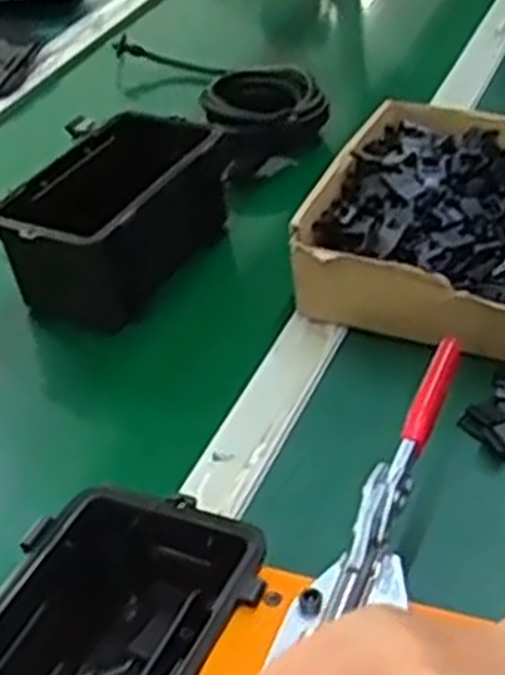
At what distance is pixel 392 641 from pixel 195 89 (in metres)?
0.831

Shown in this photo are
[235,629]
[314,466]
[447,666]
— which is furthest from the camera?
[314,466]

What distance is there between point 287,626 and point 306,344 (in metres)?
0.303

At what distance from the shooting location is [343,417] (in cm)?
69.8

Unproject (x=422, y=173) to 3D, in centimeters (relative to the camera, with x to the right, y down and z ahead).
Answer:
(11.9, -11.3, 67.1)

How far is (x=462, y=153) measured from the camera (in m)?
0.716

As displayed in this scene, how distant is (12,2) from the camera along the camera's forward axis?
1.145 metres

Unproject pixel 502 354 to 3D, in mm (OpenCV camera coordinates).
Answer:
(161, 11, 609)

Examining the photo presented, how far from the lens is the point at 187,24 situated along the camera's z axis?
180.9cm

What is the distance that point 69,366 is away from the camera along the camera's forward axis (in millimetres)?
731

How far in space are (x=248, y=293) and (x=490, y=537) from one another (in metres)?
0.338

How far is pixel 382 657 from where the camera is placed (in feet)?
0.858

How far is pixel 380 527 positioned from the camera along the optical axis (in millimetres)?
380

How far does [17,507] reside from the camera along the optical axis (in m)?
0.723

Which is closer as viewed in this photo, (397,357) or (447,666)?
(447,666)

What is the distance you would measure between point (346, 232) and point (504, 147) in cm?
18.4

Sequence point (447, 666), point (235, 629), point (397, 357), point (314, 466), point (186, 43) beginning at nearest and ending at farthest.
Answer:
point (447, 666)
point (235, 629)
point (397, 357)
point (314, 466)
point (186, 43)

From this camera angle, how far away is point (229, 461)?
56.8 cm

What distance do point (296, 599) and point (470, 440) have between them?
219 millimetres

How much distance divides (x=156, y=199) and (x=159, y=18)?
1208 mm

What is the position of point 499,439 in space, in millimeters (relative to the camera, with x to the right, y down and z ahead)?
(147, 60, 557)

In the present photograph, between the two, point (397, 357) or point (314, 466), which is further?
point (314, 466)
